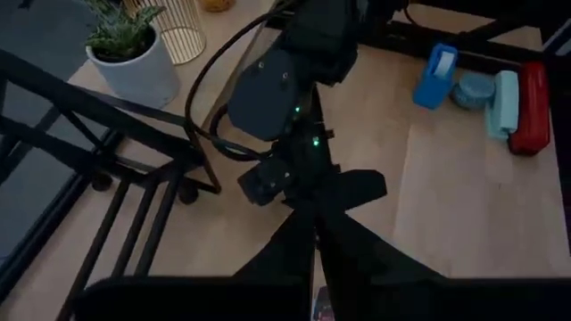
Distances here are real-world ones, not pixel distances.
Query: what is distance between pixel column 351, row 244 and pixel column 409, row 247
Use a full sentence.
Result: The segment joining pixel column 351, row 244 and pixel column 409, row 247 has a length of 39.2 centimetres.
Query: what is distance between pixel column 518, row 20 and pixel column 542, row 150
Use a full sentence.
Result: The segment joining pixel column 518, row 20 and pixel column 542, row 150 has a length of 23.2 centimetres.
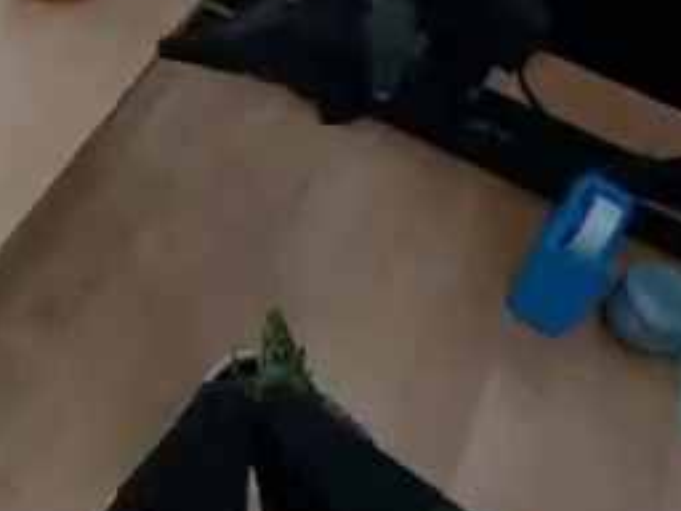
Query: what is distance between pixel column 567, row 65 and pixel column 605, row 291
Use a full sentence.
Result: The segment joining pixel column 567, row 65 and pixel column 605, row 291 has a length of 25.9 centimetres.
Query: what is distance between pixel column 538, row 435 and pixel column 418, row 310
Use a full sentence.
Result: The segment joining pixel column 538, row 435 and pixel column 418, row 310 has a length of 11.2 centimetres.
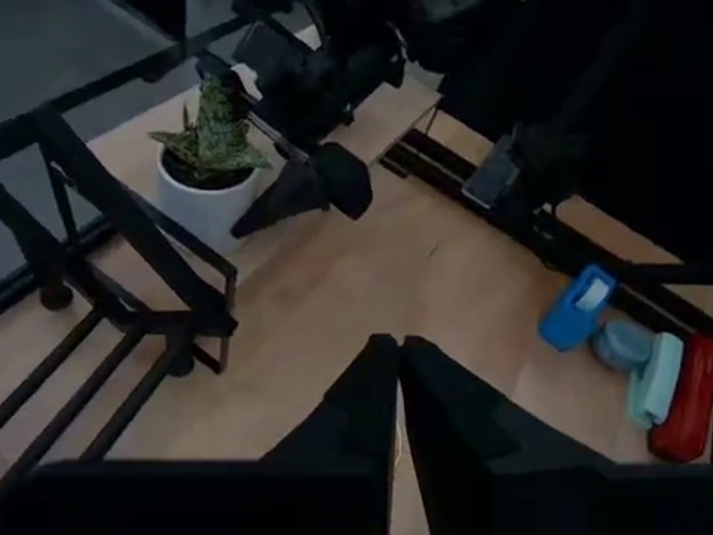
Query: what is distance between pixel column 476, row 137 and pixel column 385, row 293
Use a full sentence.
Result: The segment joining pixel column 476, row 137 and pixel column 385, row 293 has a length of 38.3 centimetres.
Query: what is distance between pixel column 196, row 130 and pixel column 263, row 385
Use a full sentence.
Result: The segment joining pixel column 196, row 130 and pixel column 263, row 385 has a length of 26.3 centimetres.
